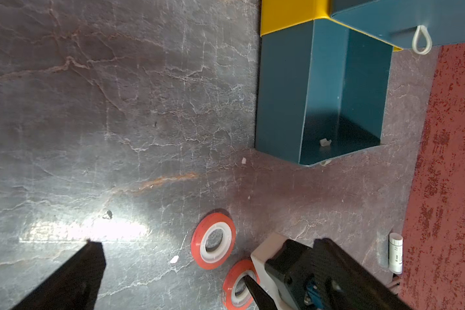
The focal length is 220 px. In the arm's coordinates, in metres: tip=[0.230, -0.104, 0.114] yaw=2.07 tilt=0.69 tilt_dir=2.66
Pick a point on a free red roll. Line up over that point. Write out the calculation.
Free red roll: at (212, 241)
Spot straight below the gripper: (136, 179)
Error right in the picture ≈ 0.076 m
Error up in the picture ≈ -0.078 m
Picture right, in the arm's axes = (cos(yaw), sin(yaw)) = (cos(2.07), sin(2.07)) = (-0.479, 0.878)
Picture up, in the arm's axes = (-sin(yaw), cos(yaw)) = (-0.878, -0.479)
Move = error right × picture right + error up × picture up = 0.076 × (-0.479, 0.878) + (-0.078) × (-0.878, -0.479) = (0.032, 0.104) m
Target = tip + move = (0.230, -0.104) + (0.032, 0.104) = (0.262, 0.000) m
Length of the move = √(0.032² + 0.104²) = 0.109 m
Already lined up (within 0.02 m)? 0.109 ≥ 0.02, so no
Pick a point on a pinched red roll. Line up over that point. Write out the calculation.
Pinched red roll: at (229, 291)
Spot straight below the gripper: (136, 179)
Error right in the picture ≈ 0.096 m
Error up in the picture ≈ -0.138 m
Picture right, in the arm's axes = (cos(yaw), sin(yaw)) = (cos(2.07), sin(2.07)) = (-0.479, 0.878)
Picture up, in the arm's axes = (-sin(yaw), cos(yaw)) = (-0.878, -0.479)
Move = error right × picture right + error up × picture up = 0.096 × (-0.479, 0.878) + (-0.138) × (-0.878, -0.479) = (0.075, 0.150) m
Target = tip + move = (0.230, -0.104) + (0.075, 0.150) = (0.305, 0.046) m
Length of the move = √(0.075² + 0.150²) = 0.168 m
Already lined up (within 0.02 m)? 0.168 ≥ 0.02, so no
